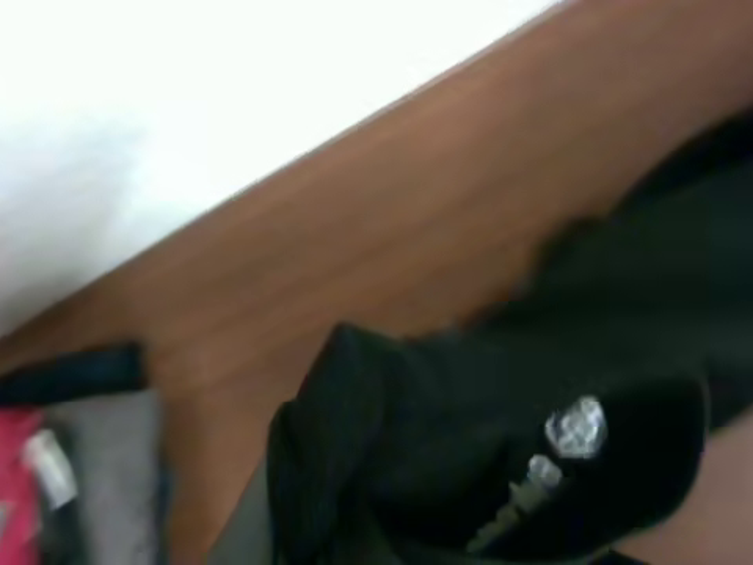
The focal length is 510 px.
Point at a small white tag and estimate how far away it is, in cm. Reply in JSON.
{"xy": [44, 454], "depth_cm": 38.5}
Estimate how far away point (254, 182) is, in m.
0.464
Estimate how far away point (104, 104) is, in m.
0.336
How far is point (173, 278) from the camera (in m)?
0.478
